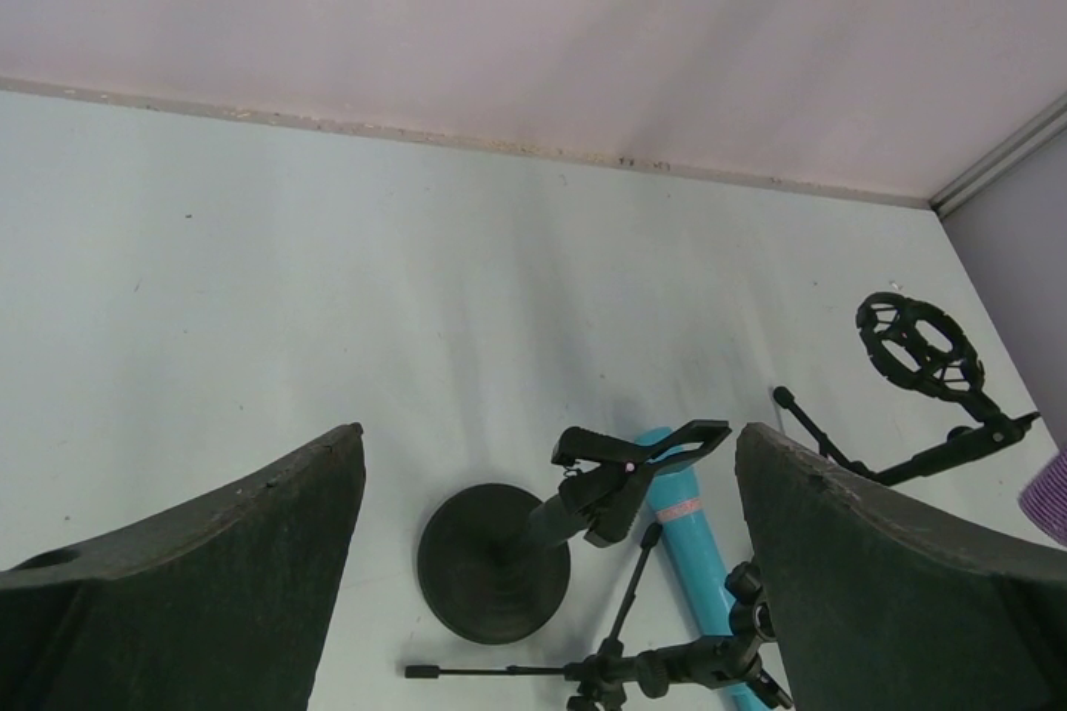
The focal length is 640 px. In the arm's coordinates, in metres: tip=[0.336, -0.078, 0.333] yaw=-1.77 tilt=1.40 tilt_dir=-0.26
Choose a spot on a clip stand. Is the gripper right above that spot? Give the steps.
Clip stand: pixel (492, 556)
Where the gripper would land: (389, 619)
Error right in the picture ≈ 0.063 m
Error up in the picture ≈ 0.042 m
Picture right, in the arm's axes = (cos(yaw), sin(yaw)) = (cos(-1.77), sin(-1.77)) = (-0.198, -0.980)
Picture up, in the arm's axes = (-sin(yaw), cos(yaw)) = (0.980, -0.198)
Move = error right × picture right + error up × picture up = 0.063 × (-0.198, -0.980) + 0.042 × (0.980, -0.198) = (0.029, -0.070) m
New position = tip + move = (0.336, -0.078) + (0.029, -0.070) = (0.365, -0.148) m
Length of the move = √(0.029² + (-0.070)²) = 0.076 m
Lined up (within 0.02 m)? 0.076 ≥ 0.02, so no
